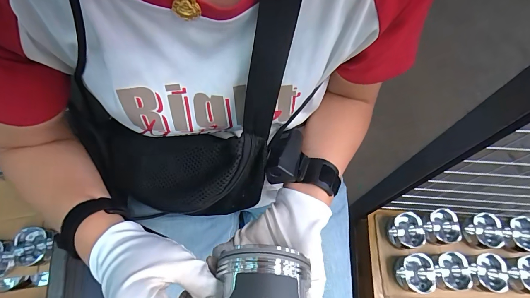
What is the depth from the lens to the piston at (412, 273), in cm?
71.4
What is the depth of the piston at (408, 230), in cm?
75.3
